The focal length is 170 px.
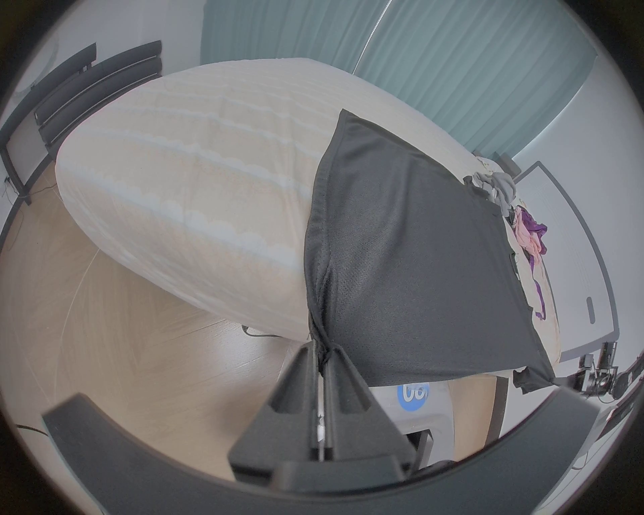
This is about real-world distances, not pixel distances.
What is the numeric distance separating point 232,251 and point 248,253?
0.014 m

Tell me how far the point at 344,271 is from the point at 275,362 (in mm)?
462

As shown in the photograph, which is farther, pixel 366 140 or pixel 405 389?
pixel 405 389

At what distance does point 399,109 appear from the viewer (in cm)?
60.7

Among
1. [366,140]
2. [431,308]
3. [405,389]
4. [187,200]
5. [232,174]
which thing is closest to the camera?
[187,200]

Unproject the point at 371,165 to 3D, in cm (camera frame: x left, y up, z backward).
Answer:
(-7.1, 12.9, -22.0)

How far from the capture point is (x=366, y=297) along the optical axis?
0.152 m

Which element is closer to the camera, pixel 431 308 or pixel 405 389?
pixel 431 308

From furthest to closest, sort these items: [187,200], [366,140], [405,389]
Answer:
[405,389] → [366,140] → [187,200]

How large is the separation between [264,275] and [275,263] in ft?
0.048

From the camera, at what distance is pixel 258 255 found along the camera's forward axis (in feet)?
0.457

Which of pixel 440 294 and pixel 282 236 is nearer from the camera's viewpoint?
pixel 282 236

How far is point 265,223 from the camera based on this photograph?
14.6cm

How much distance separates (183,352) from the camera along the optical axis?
0.378 metres

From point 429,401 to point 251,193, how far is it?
0.495 metres

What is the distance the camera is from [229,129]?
0.181 meters

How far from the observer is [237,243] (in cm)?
13.6

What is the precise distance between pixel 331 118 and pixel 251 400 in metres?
0.719

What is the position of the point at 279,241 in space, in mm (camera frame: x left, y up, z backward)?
(35, 14, -145)

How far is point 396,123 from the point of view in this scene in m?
0.426

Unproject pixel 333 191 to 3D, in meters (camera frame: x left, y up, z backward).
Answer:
(-0.013, 0.071, -0.181)

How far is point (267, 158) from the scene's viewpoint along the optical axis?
0.580ft

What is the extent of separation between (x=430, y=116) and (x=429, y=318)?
1.785 metres
